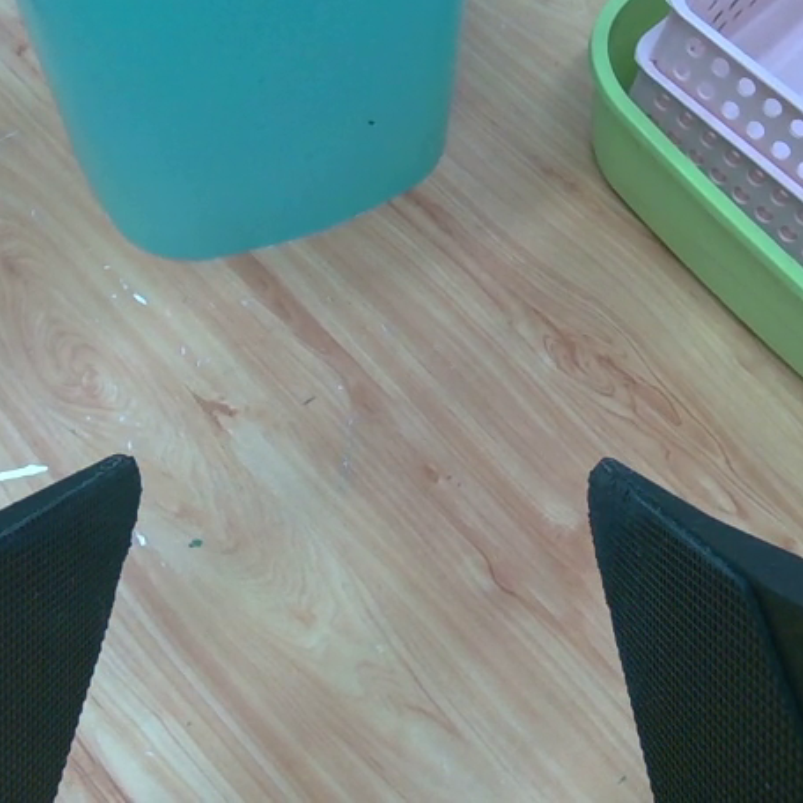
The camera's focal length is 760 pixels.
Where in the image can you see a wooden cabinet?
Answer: I can't see the wooden cabinet here.
